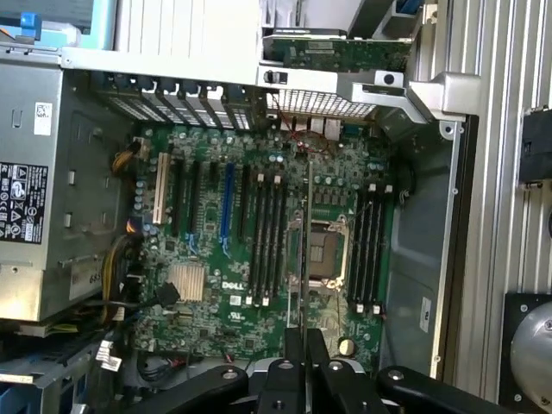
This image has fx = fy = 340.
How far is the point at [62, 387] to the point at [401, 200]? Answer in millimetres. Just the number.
405
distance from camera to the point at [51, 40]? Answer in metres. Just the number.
0.298
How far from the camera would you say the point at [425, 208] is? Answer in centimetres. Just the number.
33.8
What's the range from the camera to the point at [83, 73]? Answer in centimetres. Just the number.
29.9
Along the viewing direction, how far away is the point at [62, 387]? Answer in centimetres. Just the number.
31.4
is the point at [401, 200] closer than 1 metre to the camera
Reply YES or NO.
YES.
